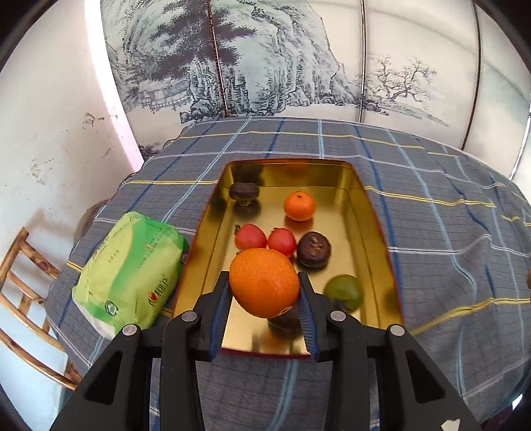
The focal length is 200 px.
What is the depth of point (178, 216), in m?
0.280
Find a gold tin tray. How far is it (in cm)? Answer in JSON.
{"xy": [345, 217], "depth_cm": 25.5}
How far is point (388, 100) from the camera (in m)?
0.522
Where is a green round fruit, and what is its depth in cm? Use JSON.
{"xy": [343, 290], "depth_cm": 15.6}
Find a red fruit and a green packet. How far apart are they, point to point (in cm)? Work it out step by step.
Red fruit: at (249, 235), depth ≈ 20.9 cm
Green packet: at (128, 280), depth ≈ 15.2 cm
Offset in the image plane ≈ 11.6 cm
Depth offset = 20.9 − 15.2 = 5.7 cm
Straight-line distance = √(offset in the image plane² + depth offset²) = √(11.6² + 5.7²) = 12.9 cm
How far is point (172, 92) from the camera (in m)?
0.607
